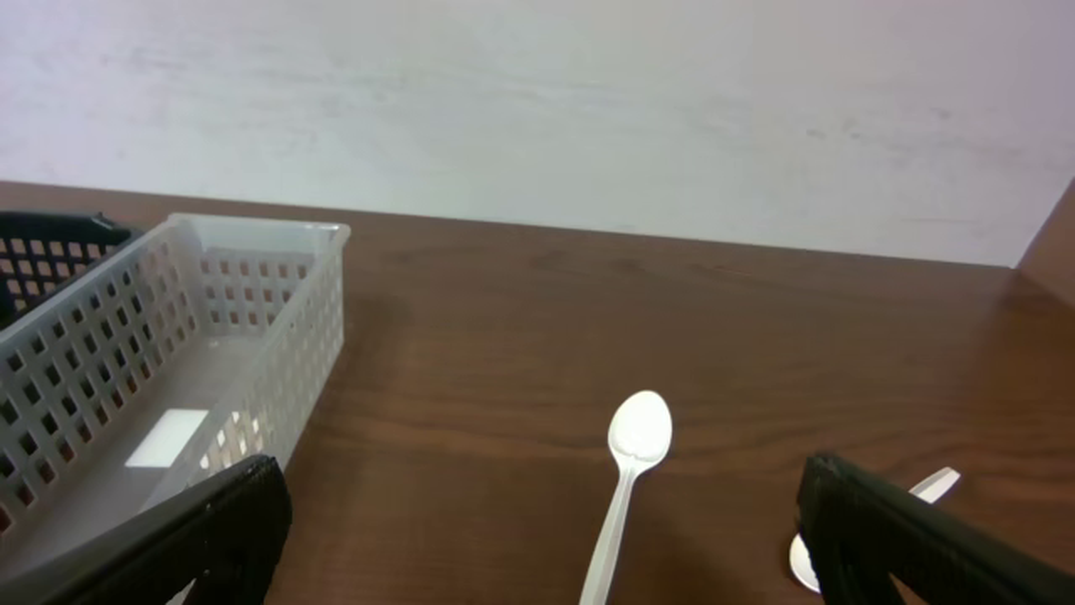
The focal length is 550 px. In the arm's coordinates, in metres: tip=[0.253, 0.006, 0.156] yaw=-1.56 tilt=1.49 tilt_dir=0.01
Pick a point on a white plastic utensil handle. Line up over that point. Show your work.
White plastic utensil handle: at (607, 552)
Spot straight below the gripper: below the picture
Gap right in the picture ~ 0.046 m
Gap up in the picture ~ 0.114 m
Picture right, in the arm's axes = (cos(yaw), sin(yaw)) = (cos(-1.56), sin(-1.56)) = (0.011, -1.000)
Picture up, in the arm's axes = (-sin(yaw), cos(yaw)) = (1.000, 0.011)
Move = gap right * picture right + gap up * picture up = 0.046 * (0.011, -1.000) + 0.114 * (1.000, 0.011) = (0.115, -0.045) m
Goal = tip + move = (0.253, 0.006) + (0.115, -0.045) = (0.368, -0.039) m
Length of the move = sqrt(0.115**2 + (-0.045)**2) = 0.123 m
Lined up to begin with (within 0.02 m)? 0.123 >= 0.02, so no
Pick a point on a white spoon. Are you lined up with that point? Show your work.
White spoon: at (943, 479)
Spot straight below the gripper: below the picture
Gap right in the picture ~ 0.262 m
Gap up in the picture ~ 0.174 m
Picture right, in the arm's axes = (cos(yaw), sin(yaw)) = (cos(-1.56), sin(-1.56)) = (0.011, -1.000)
Picture up, in the arm's axes = (-sin(yaw), cos(yaw)) = (1.000, 0.011)
Move = gap right * picture right + gap up * picture up = 0.262 * (0.011, -1.000) + 0.174 * (1.000, 0.011) = (0.177, -0.260) m
Goal = tip + move = (0.253, 0.006) + (0.177, -0.260) = (0.430, -0.254) m
Length of the move = sqrt(0.177**2 + (-0.260)**2) = 0.315 m
Lined up (within 0.02 m)? 0.315 >= 0.02, so no
